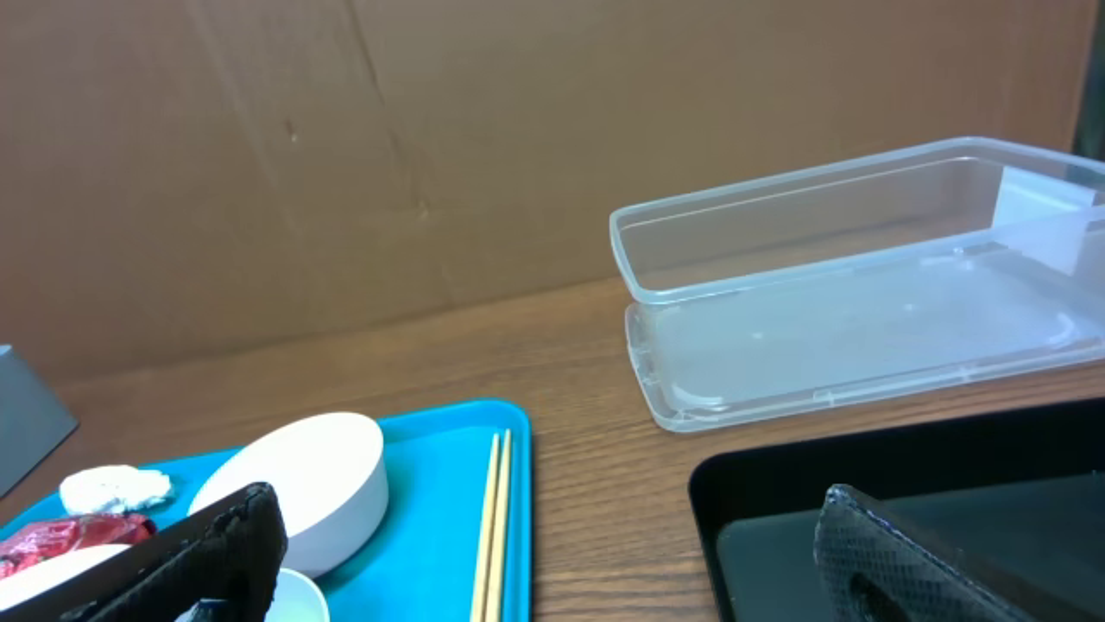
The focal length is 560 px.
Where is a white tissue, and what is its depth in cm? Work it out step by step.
Location: (116, 489)
Edges: (59, 491), (169, 486)
Size in the image = sqrt((169 - 59)**2 + (491 - 486)**2) = 110 px
Actual size ~ 8.7 cm
Distance = focal length * actual size / size in the image = 560 * 8.7 / 110 = 44.3 cm
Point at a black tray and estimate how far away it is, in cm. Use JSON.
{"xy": [1038, 446], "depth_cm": 28.0}
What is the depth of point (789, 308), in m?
0.343
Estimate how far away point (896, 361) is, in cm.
37.4
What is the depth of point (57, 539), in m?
0.381
